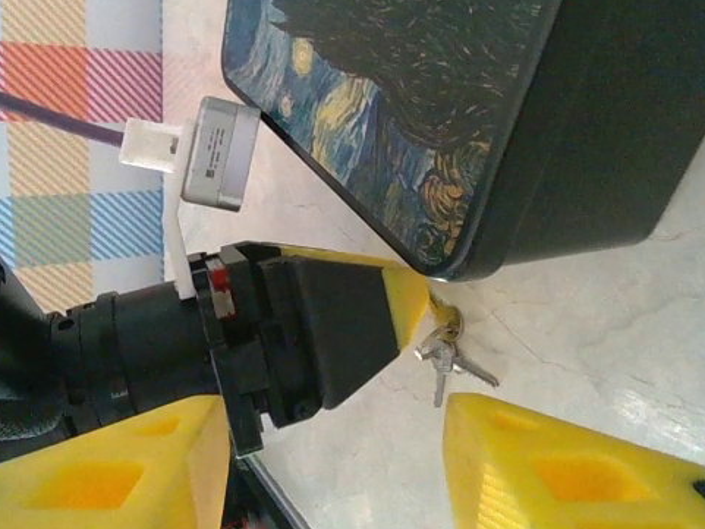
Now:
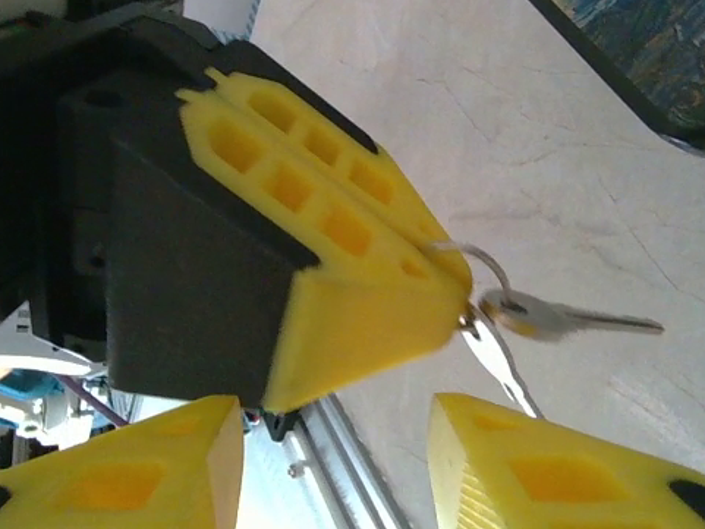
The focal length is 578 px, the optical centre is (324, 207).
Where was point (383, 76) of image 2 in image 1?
[267, 216]
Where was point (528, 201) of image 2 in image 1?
hidden
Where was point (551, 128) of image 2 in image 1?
hidden
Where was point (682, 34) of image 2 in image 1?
[405, 182]
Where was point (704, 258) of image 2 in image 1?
[553, 328]
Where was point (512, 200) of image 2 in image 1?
hidden
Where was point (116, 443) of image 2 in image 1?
on the gripper
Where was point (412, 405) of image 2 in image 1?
out of view
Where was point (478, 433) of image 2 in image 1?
on the gripper
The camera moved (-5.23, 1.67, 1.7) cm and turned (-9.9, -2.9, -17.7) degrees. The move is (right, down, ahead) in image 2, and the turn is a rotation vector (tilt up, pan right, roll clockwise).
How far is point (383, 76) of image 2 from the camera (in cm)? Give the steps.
Same point in image 1: (267, 216)
Lens distortion: small
With the camera's turn undone = (267, 216) rotated by (9.9, 2.9, 17.7) degrees = (311, 104)
Shift in x = 311 - 383 = -72 px
Pixels from centre = 311 - 324 = -13 px
Depth = (focal length · move right - pixels from centre · move ahead) / shift = (578 · (-5.23) - (-13) · 1.7) / (-72) = (-3022.94 - (-22.1)) / (-72) = -3000.84 / (-72) = 41.7 cm
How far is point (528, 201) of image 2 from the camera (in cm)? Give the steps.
Same point in image 1: hidden, so can't triangulate
Depth ≈ 28.7 cm
